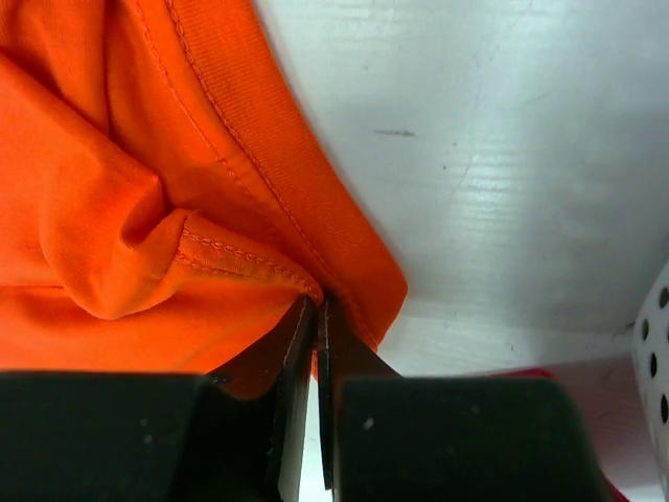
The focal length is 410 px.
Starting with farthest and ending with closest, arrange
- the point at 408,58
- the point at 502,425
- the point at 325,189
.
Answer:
the point at 325,189 > the point at 408,58 > the point at 502,425

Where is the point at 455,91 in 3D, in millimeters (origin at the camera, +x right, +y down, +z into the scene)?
(30, -42, 102)

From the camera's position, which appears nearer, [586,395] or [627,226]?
[627,226]

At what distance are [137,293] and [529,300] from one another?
133 mm

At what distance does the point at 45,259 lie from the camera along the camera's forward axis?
0.153m

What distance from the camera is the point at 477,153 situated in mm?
110

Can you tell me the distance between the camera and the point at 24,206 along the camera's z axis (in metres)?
0.144

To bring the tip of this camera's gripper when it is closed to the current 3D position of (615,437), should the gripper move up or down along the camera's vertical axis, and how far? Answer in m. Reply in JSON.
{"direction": "down", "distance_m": 0.055}

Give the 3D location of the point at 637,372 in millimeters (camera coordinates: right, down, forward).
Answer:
(100, 38, 134)

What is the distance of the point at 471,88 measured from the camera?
0.331ft

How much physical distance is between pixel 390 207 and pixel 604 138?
0.057 m

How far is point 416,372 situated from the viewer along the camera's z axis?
0.532 ft

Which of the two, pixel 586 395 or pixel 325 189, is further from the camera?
pixel 586 395

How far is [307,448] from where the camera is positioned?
0.175 feet

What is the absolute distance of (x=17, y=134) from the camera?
5.04 inches

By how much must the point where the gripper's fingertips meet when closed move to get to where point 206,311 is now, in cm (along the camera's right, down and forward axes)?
(-4.1, 0.3, 0.2)

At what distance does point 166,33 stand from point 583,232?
0.128 meters

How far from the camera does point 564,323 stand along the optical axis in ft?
0.442

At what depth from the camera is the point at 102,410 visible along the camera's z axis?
0.102 feet

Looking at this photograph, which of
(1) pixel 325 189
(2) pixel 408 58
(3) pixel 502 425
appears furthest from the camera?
(1) pixel 325 189

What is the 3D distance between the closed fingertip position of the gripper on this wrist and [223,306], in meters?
0.034

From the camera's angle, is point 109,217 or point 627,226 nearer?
point 627,226

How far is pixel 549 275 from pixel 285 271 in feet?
0.272

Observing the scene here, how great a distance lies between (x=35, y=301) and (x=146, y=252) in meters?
0.075

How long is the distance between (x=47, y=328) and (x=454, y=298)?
0.163 metres

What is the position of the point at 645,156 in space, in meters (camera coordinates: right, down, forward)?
(0.078, -0.025, 0.101)

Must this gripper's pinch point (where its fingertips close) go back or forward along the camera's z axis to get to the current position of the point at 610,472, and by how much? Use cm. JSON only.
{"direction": "forward", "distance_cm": 2.2}
